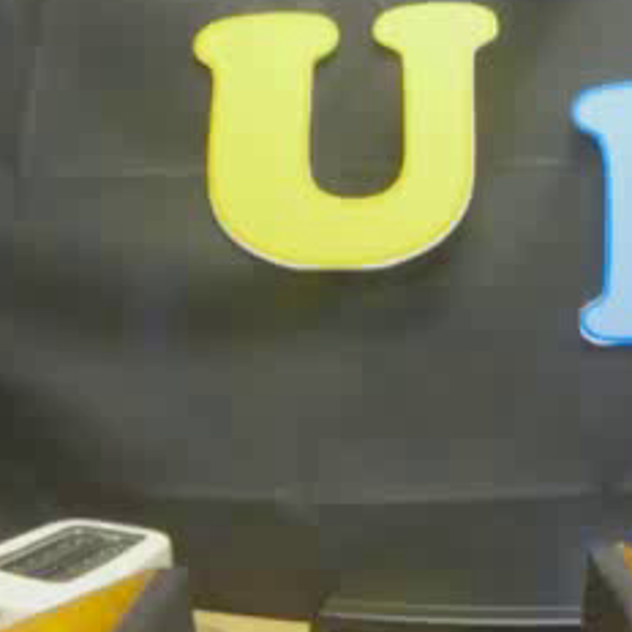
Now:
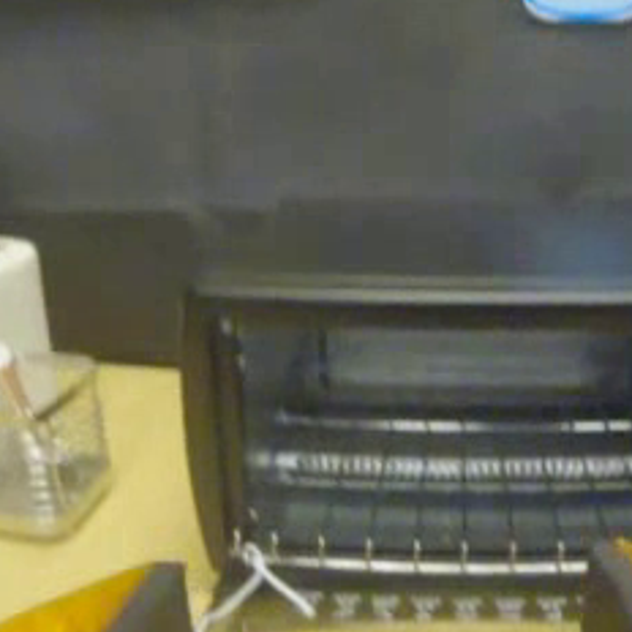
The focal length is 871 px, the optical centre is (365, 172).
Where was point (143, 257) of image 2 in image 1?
[253, 539]
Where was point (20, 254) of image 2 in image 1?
[157, 544]
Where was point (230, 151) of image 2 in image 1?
[329, 451]
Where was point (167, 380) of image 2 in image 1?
out of view
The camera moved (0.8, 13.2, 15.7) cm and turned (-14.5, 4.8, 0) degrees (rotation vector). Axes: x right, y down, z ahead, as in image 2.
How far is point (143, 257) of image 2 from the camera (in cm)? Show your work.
Match in image 1: (253, 539)
Lens distortion: too large to triangulate
Depth: about 82.4 cm
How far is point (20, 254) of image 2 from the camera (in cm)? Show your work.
Match in image 1: (157, 544)
Lens distortion: too large to triangulate
Depth: about 63.8 cm
